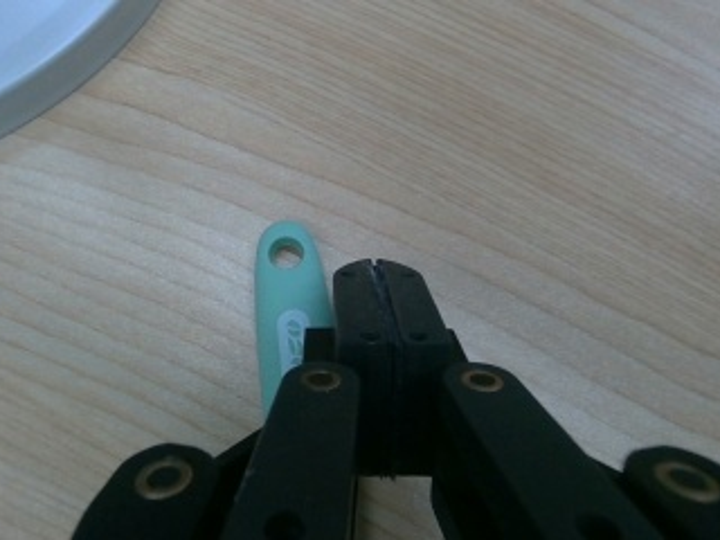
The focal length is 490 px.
Depth comparison of pixel (68, 502) and pixel (138, 172): the farther is pixel (138, 172).
The estimated depth of pixel (32, 334) from the camera is 108 millimeters.
Pixel (91, 365) and pixel (511, 295) sit about 99 millimeters from each other.
Measured from the camera, pixel (217, 381) is 108 millimeters away.
